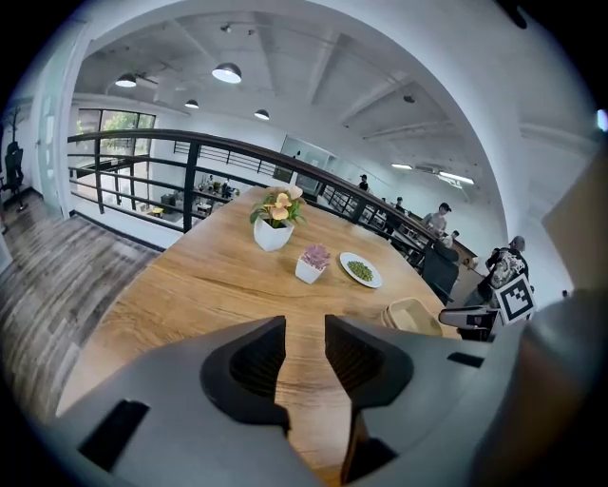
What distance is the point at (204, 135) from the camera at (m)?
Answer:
~0.681 metres
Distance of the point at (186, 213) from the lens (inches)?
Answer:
~36.4 inches
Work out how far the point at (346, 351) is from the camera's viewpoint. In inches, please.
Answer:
~2.8 inches
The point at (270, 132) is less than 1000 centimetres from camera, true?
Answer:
Yes
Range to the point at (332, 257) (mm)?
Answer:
~434 millimetres
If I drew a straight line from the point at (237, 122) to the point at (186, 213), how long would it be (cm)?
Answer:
~579.6 centimetres
